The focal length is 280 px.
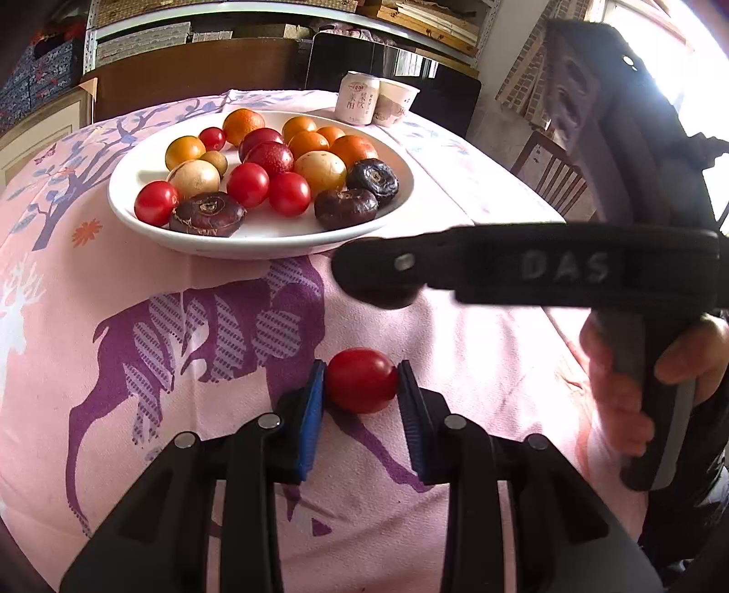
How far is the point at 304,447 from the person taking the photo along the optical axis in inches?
2.81

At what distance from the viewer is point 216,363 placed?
118 mm

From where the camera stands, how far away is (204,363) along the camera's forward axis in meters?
0.116

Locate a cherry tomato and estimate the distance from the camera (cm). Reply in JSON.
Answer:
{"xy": [361, 386], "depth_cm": 10.9}

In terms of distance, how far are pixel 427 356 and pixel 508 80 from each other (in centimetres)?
169.1

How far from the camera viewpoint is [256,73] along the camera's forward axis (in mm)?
764

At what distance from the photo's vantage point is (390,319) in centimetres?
16.1

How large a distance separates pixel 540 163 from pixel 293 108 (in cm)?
78.9

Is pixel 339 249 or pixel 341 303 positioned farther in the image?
pixel 341 303

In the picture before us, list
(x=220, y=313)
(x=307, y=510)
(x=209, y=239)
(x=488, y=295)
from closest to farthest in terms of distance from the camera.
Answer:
1. (x=488, y=295)
2. (x=307, y=510)
3. (x=209, y=239)
4. (x=220, y=313)

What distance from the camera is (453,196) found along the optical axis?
0.290m

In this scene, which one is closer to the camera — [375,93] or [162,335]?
[162,335]

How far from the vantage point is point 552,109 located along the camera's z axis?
10.0 cm

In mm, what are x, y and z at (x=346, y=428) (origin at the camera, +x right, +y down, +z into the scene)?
(-6, 57, 115)

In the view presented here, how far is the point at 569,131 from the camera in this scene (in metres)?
0.093

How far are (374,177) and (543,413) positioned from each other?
20.0cm

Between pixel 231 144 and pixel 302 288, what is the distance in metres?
0.204

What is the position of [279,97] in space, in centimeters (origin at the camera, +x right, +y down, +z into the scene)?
(-16.0, -39.7, 42.8)
